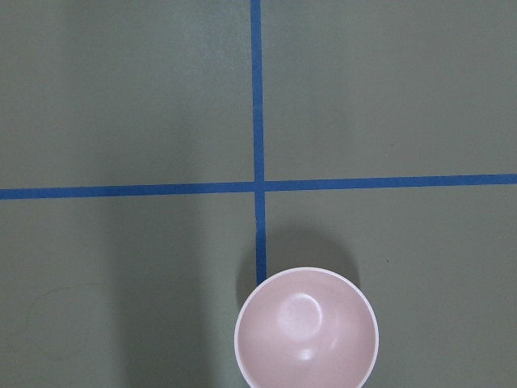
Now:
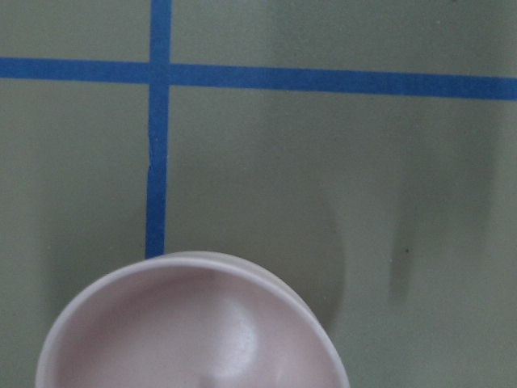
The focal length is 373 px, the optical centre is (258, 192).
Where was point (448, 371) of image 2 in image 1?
[417, 321]
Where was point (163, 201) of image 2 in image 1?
[265, 249]
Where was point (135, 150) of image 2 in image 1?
[249, 224]
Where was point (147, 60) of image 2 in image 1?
[253, 180]
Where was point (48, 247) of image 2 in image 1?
[203, 281]
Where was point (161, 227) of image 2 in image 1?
[264, 263]
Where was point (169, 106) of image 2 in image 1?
[265, 201]
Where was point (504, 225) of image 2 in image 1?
[430, 243]
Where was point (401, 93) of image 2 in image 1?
[374, 186]
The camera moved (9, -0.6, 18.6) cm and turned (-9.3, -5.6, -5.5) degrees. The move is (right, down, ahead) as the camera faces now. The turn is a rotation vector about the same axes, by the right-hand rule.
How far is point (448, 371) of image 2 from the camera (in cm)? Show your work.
In image 1: (417, 321)
Lens distortion: small
Without the rotation = (417, 321) rotated by (9.3, 5.6, 5.5) degrees = (443, 277)
Parallax in y = 277 - 371 = -94 px
Pixels from centre = 277 - 192 = 85 px
Depth = (focal length · move down - pixels from centre · move ahead) / parallax = (373 · (-0.6) - 85 · 18.6) / (-94) = (-223.8 - 1581) / (-94) = -1804.8 / (-94) = 19.2 cm
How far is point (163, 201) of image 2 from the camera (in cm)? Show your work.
In image 1: (265, 249)
Lens distortion: small
Without the rotation = (265, 249) rotated by (9.3, 5.6, 5.5) degrees = (299, 190)
Parallax in x = 299 - 163 = 136 px
Pixels from centre = 299 - 258 = 41 px
Depth = (focal length · move right - pixels from centre · move ahead) / parallax = (373 · 9 - 41 · 18.6) / 136 = (3357 - 762.6) / 136 = 2594.4 / 136 = 19.1 cm
